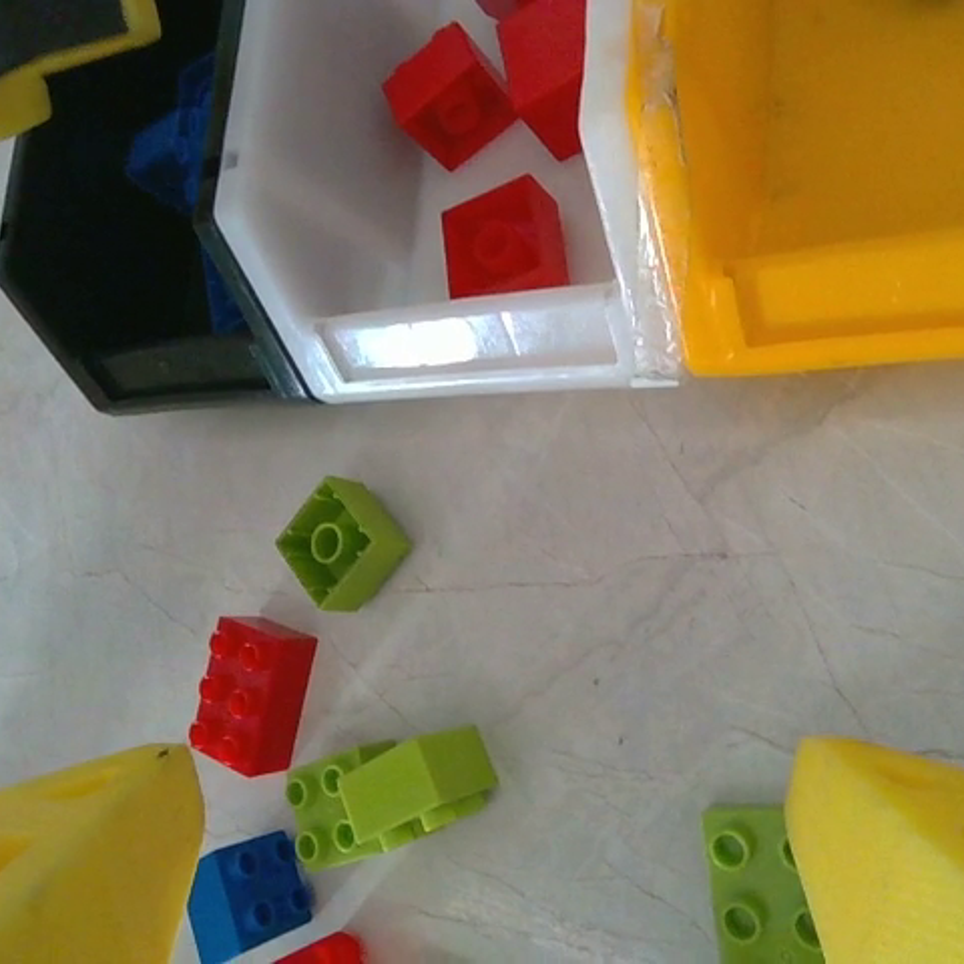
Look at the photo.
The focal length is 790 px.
[request] The gripper must shift which way to line up with the white bin @ [330, 201], left or right?
[reply] left
[request] To center the gripper on the green brick @ [342, 543], go left or right?
[reply] left
[request] If you want to line up with the orange-yellow bin @ [886, 179], is it a left or a right move?
[reply] right
[request] Which gripper-frame move puts the fingers right at the blue brick @ [250, 898] in cm?
[reply] left 7.4 / down 15.5 / forward 9.7
